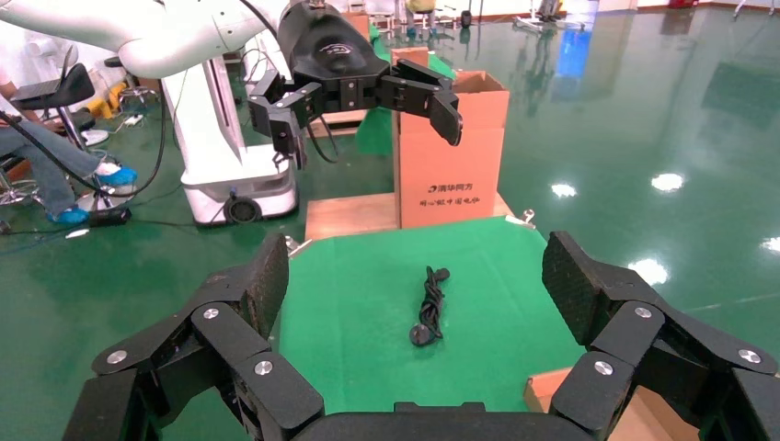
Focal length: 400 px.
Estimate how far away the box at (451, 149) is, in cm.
151.8
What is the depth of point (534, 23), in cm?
527.7
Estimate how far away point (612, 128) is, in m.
2.768
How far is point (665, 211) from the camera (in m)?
1.941
